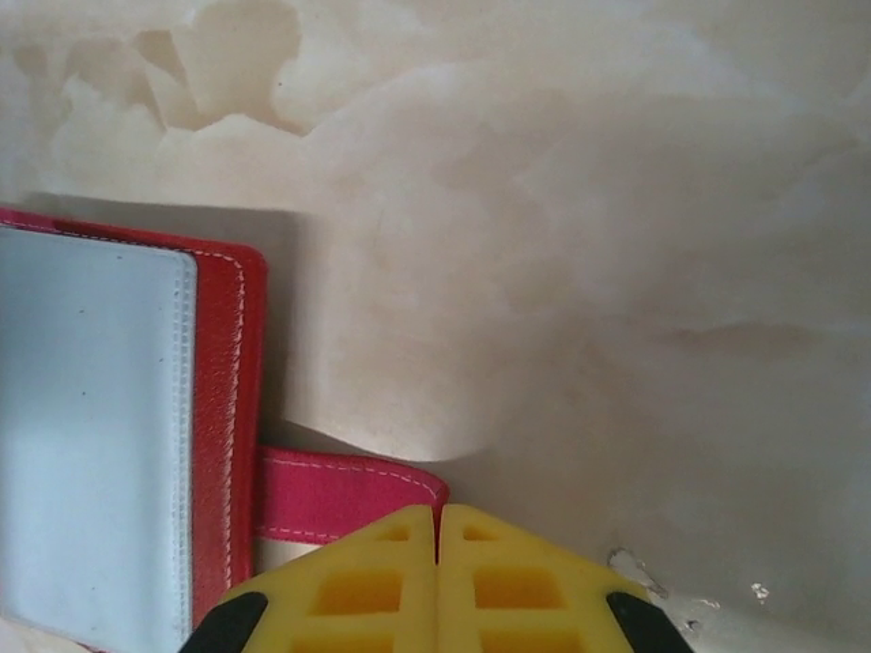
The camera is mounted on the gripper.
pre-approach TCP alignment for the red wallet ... 0.059 meters to the left, then 0.038 meters up
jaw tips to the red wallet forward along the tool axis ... 0.029 meters
